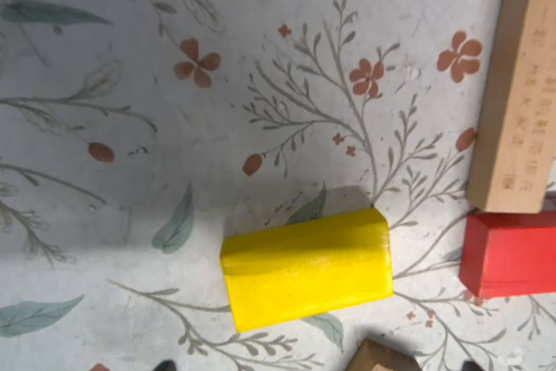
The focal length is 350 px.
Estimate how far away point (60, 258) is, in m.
0.12
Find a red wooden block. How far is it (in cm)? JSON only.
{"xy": [546, 251], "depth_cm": 14.1}
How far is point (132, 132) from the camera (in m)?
0.12
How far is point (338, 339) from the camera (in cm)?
15.2
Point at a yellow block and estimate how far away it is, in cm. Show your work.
Pixel: (308, 268)
Endpoints: (226, 287), (389, 249)
Span in pixels = √((389 − 226)² + (287 − 249)²) = 167 px
Actual span ≈ 5.8 cm
Depth = focal length × actual span ÷ span in pixels = 350 × 5.8 ÷ 167 = 12.2 cm
